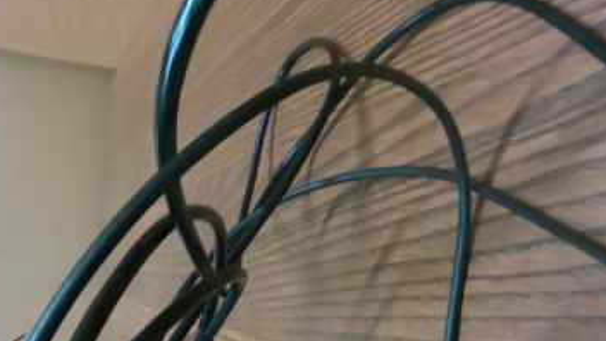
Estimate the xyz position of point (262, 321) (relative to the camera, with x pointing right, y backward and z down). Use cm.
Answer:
(-2.7, -35.4, 9.6)

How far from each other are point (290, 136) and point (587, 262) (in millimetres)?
200

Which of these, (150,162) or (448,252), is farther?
(150,162)

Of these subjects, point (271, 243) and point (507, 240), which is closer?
point (507, 240)

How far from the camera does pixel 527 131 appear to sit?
189mm

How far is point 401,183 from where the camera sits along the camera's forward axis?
0.799 ft

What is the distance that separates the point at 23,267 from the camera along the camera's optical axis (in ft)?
2.95

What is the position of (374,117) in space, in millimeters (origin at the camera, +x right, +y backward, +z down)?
(32, -265, -24)

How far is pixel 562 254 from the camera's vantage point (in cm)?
17.4

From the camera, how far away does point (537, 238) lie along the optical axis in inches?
7.17

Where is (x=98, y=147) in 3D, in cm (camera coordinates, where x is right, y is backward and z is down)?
(-37.2, -98.7, -4.2)

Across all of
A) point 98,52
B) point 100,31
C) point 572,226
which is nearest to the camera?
point 572,226

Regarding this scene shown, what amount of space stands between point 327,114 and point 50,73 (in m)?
0.82

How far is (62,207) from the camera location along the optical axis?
3.099ft

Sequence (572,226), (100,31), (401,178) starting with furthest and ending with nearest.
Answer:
(100,31) > (401,178) > (572,226)

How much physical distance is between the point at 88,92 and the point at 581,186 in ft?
3.13

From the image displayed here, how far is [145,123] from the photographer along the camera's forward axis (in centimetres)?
70.8

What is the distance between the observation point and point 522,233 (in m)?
0.19

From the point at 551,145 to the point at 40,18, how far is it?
75.4cm

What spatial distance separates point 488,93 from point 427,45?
0.04m

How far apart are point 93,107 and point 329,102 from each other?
2.639 ft

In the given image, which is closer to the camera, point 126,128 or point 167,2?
point 167,2

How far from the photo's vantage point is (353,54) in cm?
28.4
